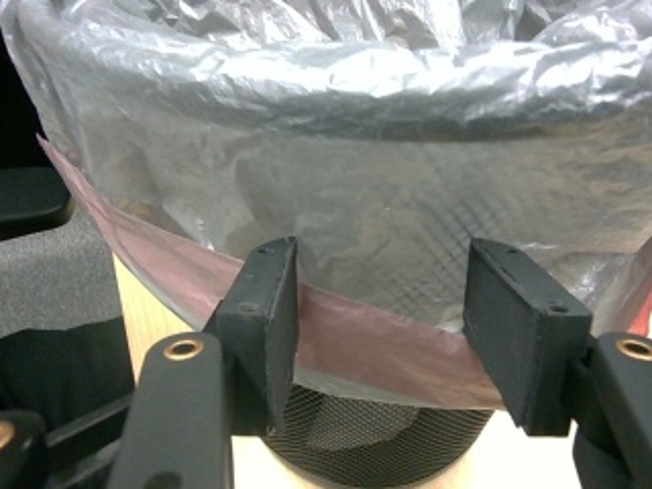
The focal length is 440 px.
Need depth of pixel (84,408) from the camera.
Pixel (84,408) sits about 38 cm away.

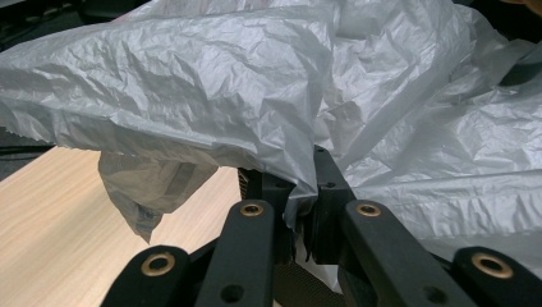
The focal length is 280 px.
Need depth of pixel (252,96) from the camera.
Pixel (252,96) sits about 9 cm away.

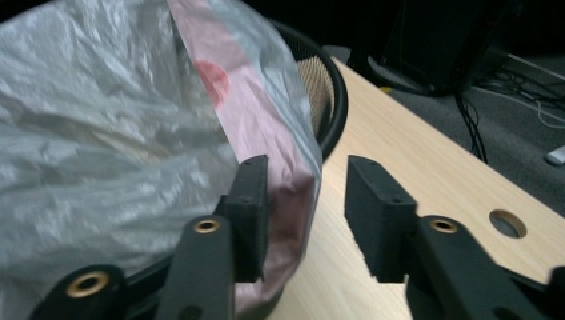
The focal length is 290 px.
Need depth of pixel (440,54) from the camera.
Pixel (440,54) sits about 159 cm away.

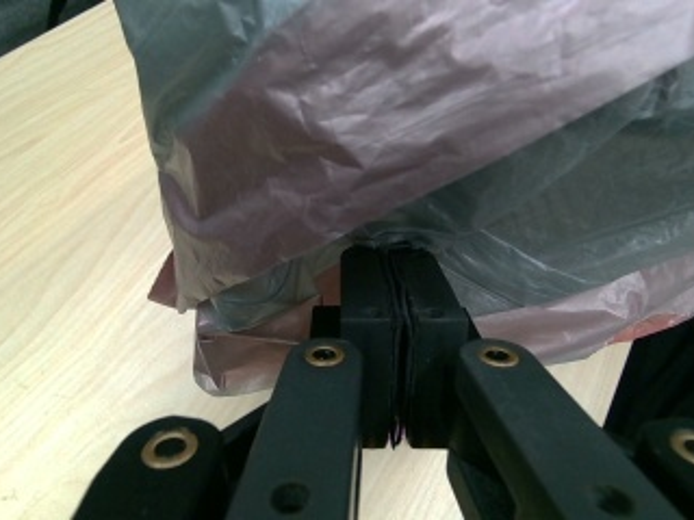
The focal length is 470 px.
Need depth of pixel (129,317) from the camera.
Pixel (129,317) sits about 32 cm away.

